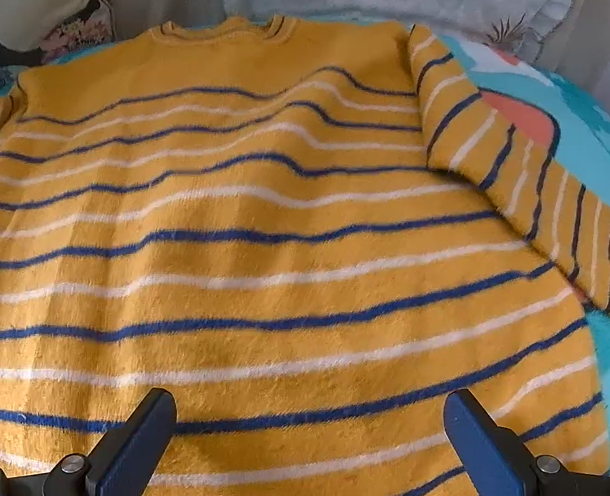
Which is the more faraway one, the spot at x=72, y=109 or the spot at x=76, y=365? spot at x=72, y=109
Find the depth of the spot at x=283, y=106. In millimetres, please. Roughly is fine. 184
Give me the depth of the spot at x=298, y=274. In millimetres, please. Roughly is fine. 142
How far back from the lens is the spot at x=179, y=186? In millimetres, please. Roughly is fine. 151
